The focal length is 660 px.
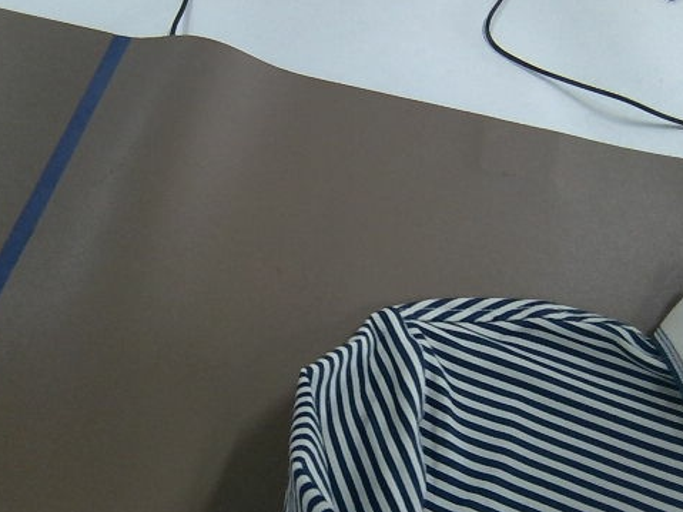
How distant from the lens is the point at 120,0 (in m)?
0.521

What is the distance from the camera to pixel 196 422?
0.272 metres

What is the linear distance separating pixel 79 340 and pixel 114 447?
51 millimetres

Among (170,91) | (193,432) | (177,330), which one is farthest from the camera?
(170,91)

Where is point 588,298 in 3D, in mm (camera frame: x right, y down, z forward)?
(115, 20, 317)

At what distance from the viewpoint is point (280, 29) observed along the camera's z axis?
20.52 inches

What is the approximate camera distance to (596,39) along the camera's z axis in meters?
0.540

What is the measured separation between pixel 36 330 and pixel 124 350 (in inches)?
1.61

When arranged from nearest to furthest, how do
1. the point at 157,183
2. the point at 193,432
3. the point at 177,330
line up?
the point at 193,432, the point at 177,330, the point at 157,183

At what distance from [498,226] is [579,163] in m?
0.060

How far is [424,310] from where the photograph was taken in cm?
30.5

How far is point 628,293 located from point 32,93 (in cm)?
31.6

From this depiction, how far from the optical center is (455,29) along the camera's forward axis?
0.535 metres

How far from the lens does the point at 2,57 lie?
0.354 meters

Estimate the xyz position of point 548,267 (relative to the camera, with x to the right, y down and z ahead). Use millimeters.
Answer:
(98, 6, 322)

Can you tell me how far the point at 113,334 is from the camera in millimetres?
287

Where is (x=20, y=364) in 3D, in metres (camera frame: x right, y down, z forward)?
(-0.139, 0.047, 0.277)

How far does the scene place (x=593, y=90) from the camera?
510 mm

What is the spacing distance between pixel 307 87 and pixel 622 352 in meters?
0.204

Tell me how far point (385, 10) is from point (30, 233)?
1.139ft

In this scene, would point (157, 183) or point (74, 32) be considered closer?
point (157, 183)

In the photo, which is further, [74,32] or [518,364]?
[74,32]

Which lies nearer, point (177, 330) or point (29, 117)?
point (177, 330)
